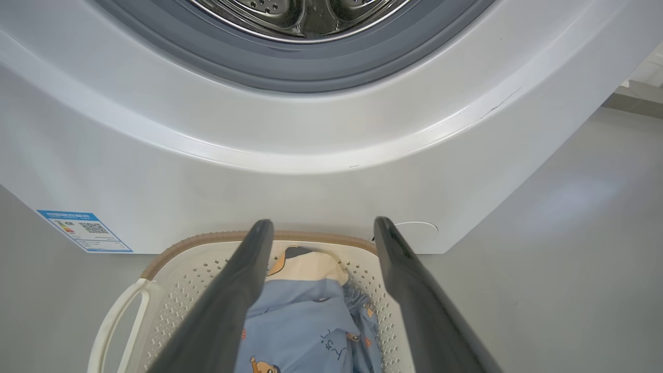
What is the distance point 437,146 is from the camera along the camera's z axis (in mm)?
247

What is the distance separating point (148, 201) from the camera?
0.277 meters

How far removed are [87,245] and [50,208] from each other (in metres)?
0.094

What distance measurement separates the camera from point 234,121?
0.230 m

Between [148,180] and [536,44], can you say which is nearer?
[536,44]

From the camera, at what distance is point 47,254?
14.63 inches

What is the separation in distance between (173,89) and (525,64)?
28.5 cm

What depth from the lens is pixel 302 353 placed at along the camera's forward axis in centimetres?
28.1

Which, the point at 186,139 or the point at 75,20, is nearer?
the point at 75,20

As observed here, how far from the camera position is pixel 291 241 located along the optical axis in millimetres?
318

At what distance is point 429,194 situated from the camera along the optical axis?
314 millimetres

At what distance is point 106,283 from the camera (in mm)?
374

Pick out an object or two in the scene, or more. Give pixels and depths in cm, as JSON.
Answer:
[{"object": "machine", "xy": [311, 134], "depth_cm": 24.9}, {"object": "blue sticker", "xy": [82, 229], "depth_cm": 30.6}, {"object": "clothes", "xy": [311, 321], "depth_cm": 28.8}]

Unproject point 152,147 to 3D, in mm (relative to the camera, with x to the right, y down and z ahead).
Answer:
(-156, -30, 221)

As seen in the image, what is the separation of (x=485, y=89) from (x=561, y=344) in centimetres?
45.5

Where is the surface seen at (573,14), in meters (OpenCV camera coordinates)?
(0.177, -0.123, 0.174)

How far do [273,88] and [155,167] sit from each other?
0.451ft

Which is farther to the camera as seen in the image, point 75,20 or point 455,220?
point 455,220
